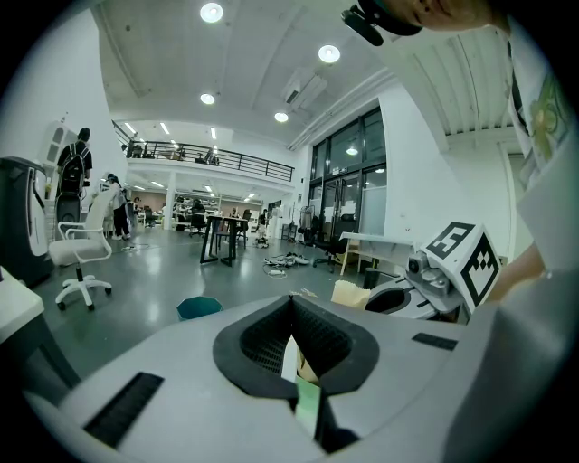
Please tell me the depth of pixel x=219, y=124 as seen from the camera. Answer in m. No need to be exact. Reply in plain English. Answer: 4.9 m.
Work out how far pixel x=347, y=276 is from the camera's viewpoint. Answer in m. No need to be exact. Reply in plain English. Answer: Looks like 2.3 m.
Estimate, in the real 3D scene, the distance from pixel x=347, y=276 to pixel x=219, y=124. Answer in m. No need to be exact. Reply in plain English. Answer: It's about 7.6 m.
For the log: distance between pixel x=185, y=200 and pixel x=173, y=291, in m? No need to be exact. Reply in plain English. Answer: Looks like 5.3 m.
Estimate how far pixel x=178, y=279 lies from pixel x=250, y=127 in the physical scene. Answer in m. No need to be exact. Reply in plain English. Answer: I'd say 6.8 m.
Depth comparison between pixel x=173, y=291 and pixel x=393, y=157: which is farther? Reply in plain English. Answer: The farther one is pixel x=393, y=157.
